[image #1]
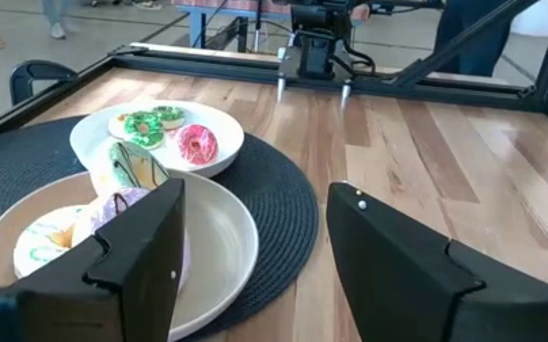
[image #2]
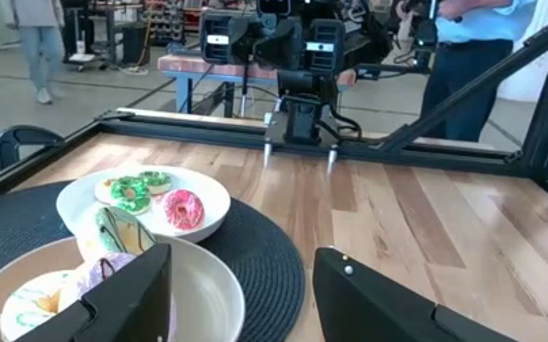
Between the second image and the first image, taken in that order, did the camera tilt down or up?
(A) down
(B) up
(A) down
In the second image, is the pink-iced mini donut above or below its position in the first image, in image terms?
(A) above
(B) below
(B) below
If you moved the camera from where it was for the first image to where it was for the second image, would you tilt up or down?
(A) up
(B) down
(A) up
